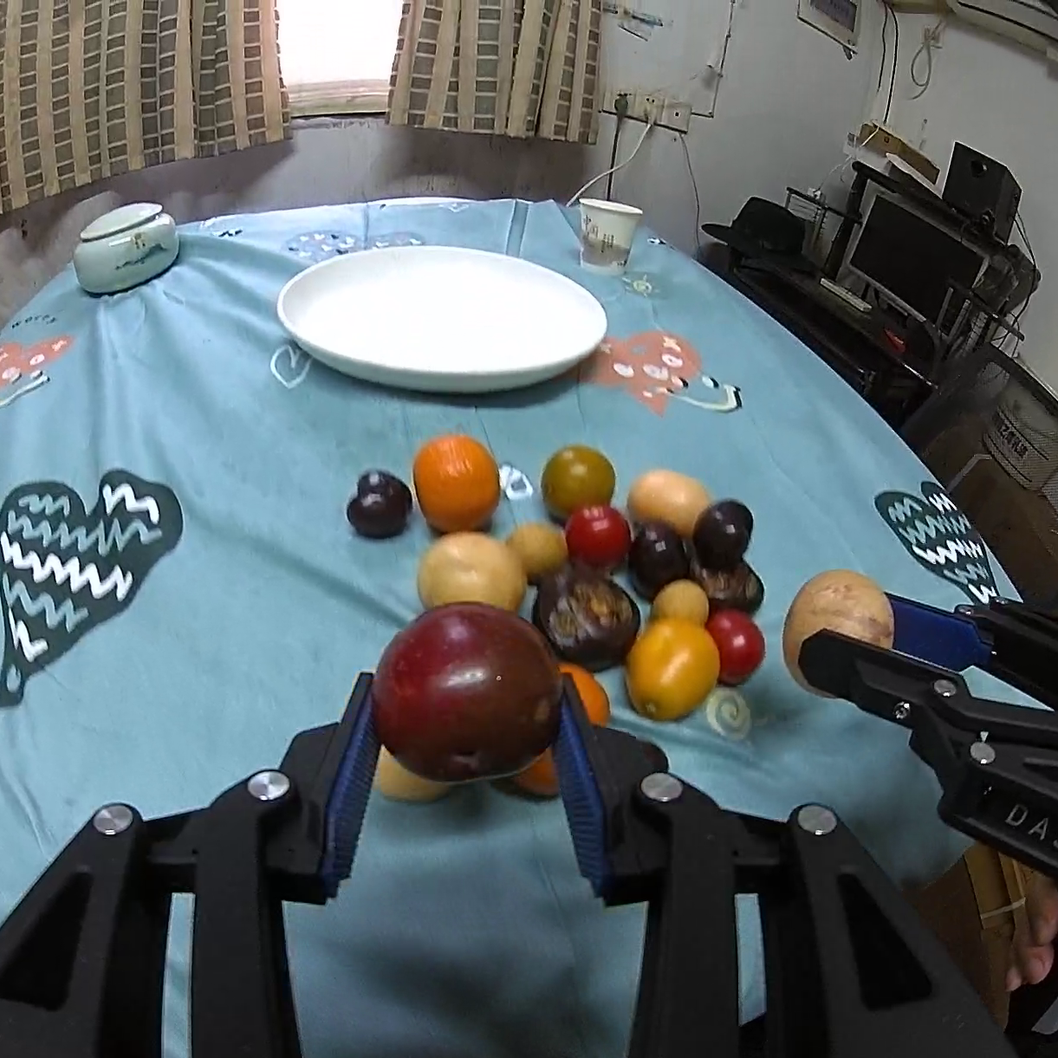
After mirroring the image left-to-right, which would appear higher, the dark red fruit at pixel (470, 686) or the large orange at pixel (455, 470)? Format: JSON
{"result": "the large orange"}
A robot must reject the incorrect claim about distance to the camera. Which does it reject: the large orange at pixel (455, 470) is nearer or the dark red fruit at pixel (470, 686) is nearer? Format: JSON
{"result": "the large orange is nearer"}
